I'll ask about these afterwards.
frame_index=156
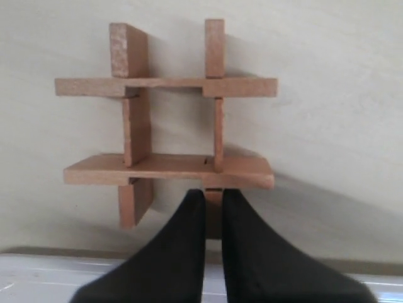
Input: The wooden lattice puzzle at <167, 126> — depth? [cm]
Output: 13.5
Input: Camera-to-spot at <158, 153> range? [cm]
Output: 13.6
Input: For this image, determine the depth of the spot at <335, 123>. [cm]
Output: 12.9
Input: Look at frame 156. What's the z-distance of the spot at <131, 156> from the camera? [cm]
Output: 11.4
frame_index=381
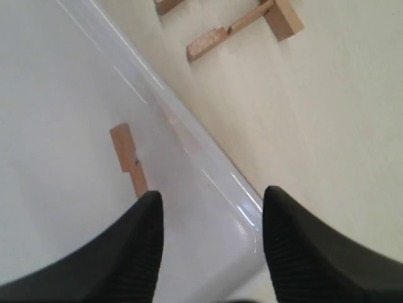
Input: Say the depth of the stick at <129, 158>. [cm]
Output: 17.7
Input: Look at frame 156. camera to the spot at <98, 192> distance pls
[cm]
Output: 14.3
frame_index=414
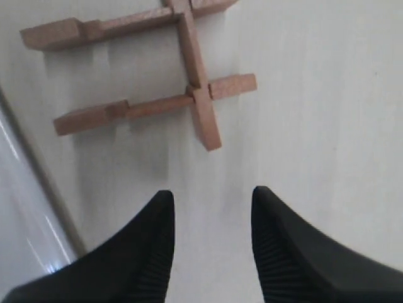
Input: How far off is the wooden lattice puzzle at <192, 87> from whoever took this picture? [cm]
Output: 12.9
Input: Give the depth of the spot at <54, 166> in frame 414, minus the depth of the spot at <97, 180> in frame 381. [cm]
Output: -5.4
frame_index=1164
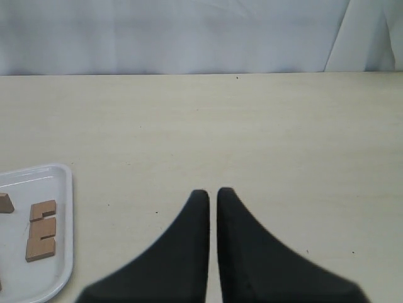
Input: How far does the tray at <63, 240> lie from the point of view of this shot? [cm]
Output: 32.4
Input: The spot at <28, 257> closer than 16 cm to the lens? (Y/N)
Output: N.
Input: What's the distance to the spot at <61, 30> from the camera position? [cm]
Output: 60.8
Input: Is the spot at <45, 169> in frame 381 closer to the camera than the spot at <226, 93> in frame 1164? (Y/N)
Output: Y.
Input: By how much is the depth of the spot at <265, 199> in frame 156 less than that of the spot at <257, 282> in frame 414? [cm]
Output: 3.4
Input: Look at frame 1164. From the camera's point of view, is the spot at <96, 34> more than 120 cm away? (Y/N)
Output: N.
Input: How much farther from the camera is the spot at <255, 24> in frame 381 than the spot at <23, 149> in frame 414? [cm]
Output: 5.3
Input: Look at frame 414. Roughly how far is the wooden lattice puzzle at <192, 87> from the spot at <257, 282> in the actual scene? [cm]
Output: 11.4
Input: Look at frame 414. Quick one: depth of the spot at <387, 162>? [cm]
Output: 16.9
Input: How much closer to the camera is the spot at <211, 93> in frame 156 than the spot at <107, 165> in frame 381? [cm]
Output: 8.9
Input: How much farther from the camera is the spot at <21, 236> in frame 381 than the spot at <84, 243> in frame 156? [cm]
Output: 4.6
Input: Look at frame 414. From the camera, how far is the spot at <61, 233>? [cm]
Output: 14.2
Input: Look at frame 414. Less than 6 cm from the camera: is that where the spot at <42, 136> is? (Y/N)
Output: N.
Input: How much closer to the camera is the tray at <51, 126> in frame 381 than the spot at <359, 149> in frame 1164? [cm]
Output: 28.4
